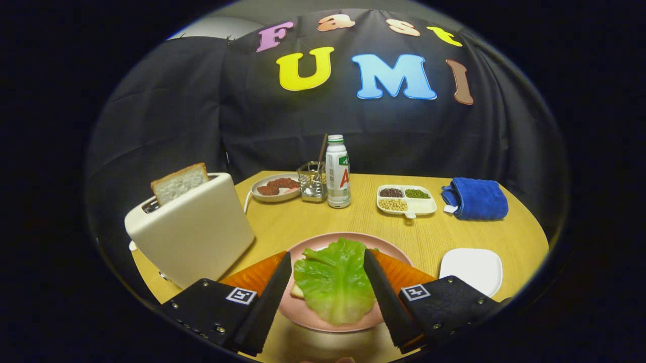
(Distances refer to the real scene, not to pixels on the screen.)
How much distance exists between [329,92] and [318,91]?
0.059 m

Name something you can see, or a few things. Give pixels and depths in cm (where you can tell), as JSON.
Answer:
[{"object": "cream toaster", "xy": [197, 237], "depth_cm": 17.3}, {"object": "pink plate", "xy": [323, 241], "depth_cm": 27.8}, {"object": "bottle", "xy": [338, 171], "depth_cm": 37.8}, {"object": "blue cloth", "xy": [477, 199]}, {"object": "metal holder", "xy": [312, 181], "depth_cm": 45.2}, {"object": "empty white tray", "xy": [472, 269]}]

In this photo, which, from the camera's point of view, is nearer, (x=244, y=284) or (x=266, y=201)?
(x=244, y=284)

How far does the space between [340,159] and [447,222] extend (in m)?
0.305

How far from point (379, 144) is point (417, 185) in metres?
0.273

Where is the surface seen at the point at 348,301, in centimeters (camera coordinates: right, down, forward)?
(2.4, 14.9, 14.6)

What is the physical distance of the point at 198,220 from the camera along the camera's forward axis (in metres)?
0.180

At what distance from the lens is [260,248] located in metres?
0.293

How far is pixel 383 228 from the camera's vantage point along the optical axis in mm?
324

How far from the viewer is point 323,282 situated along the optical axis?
0.179 meters

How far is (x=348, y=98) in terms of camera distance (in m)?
0.626

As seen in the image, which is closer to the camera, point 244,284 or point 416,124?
point 244,284

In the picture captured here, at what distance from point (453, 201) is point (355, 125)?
1.708 feet

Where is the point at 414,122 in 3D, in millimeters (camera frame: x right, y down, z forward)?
(371, -319, 583)

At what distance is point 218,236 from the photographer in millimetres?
216

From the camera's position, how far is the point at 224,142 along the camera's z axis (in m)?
0.906

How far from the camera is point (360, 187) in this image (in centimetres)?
52.9
